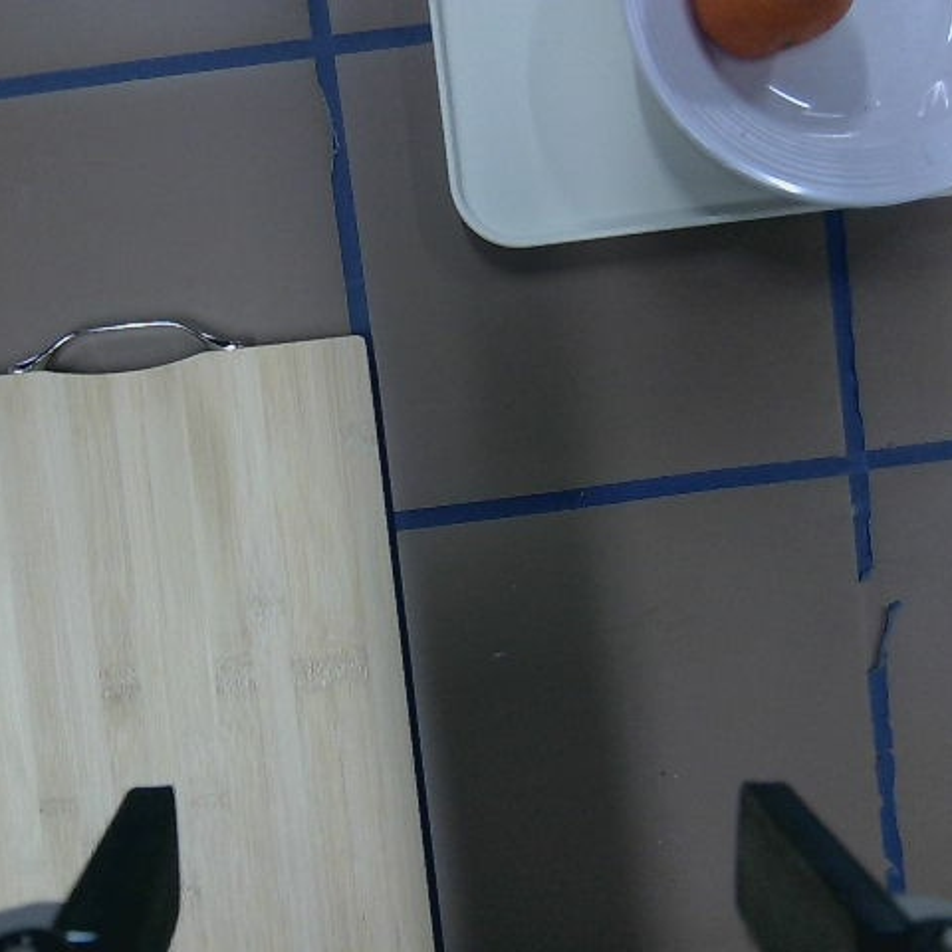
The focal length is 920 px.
Operator: Would lining up on the plate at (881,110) mean heading right? Format: JSON
Robot: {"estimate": true}
Operator: Estimate the camera's range to the plate. (Unit: inches) Roughly is fine. Format: JSON
Robot: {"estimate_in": 18}
Operator: To point directly at the plate, which way does the arm need to shift in the wrist camera view, upward or downward? Format: JSON
Robot: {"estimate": "up"}
